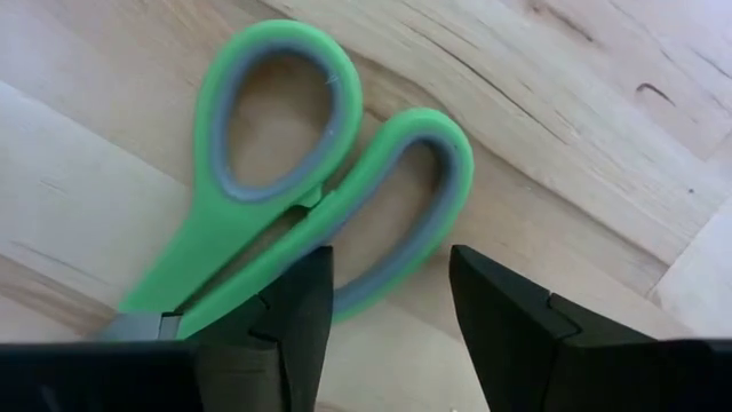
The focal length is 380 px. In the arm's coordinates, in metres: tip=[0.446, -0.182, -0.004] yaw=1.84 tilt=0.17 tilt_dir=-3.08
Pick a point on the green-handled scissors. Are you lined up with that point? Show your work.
Green-handled scissors: at (235, 210)
Spot straight below the gripper: (400, 266)
Offset right in the image ≈ -0.046 m
Offset up in the image ≈ 0.019 m
Image right, in the arm's axes = (cos(yaw), sin(yaw)) = (cos(1.84), sin(1.84)) = (-0.266, 0.964)
Image up, in the arm's axes = (-sin(yaw), cos(yaw)) = (-0.964, -0.266)
Move = offset right × image right + offset up × image up = -0.046 × (-0.266, 0.964) + 0.019 × (-0.964, -0.266) = (-0.006, -0.049) m
Target = tip + move = (0.446, -0.182) + (-0.006, -0.049) = (0.440, -0.231) m
Distance to move = √((-0.006)² + (-0.049)²) = 0.049 m
Lined up (within 0.02 m)? 0.049 ≥ 0.02, so no
